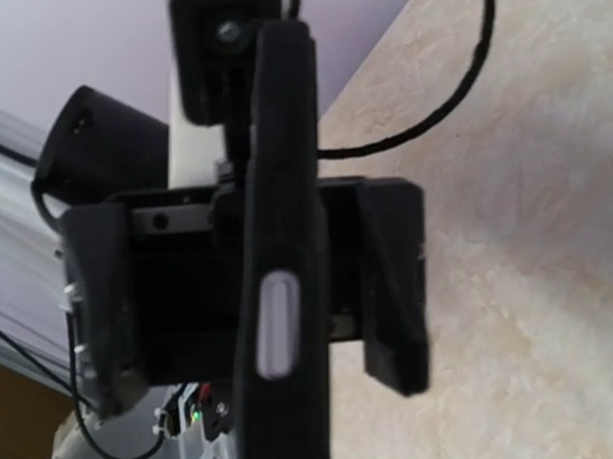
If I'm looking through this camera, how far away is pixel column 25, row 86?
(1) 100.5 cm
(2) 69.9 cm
(2) 69.9 cm
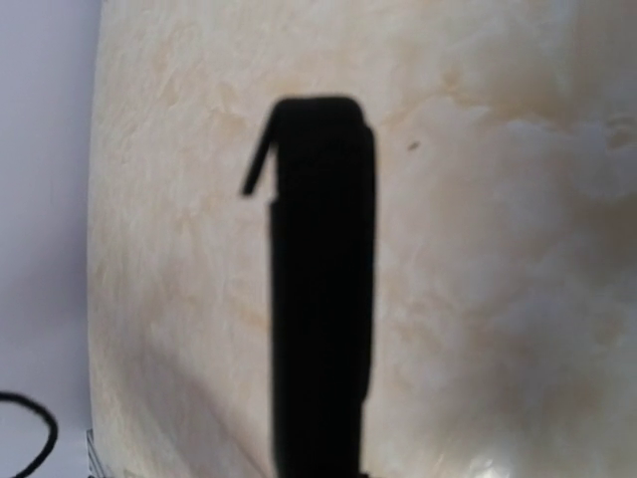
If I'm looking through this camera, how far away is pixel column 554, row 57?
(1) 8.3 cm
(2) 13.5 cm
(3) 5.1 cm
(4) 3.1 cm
(2) 13.5 cm
